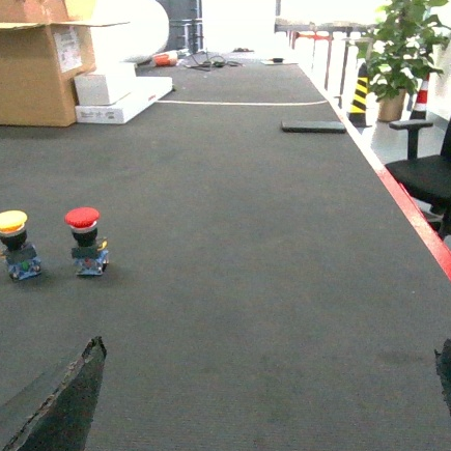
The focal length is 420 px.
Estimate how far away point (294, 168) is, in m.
0.878
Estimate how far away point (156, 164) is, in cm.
88.9
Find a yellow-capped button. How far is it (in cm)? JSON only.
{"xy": [8, 221], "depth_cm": 46.9}
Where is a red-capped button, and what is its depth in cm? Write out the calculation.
Position in the image: (80, 218)
Opposite edges: (64, 218), (97, 218)
Span in the image = 97 − 64 = 33 px
True span ≈ 3.8 cm
Depth = focal length × true span ÷ span in the image = 420 × 3.8 ÷ 33 = 48.4 cm
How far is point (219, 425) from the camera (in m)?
0.334
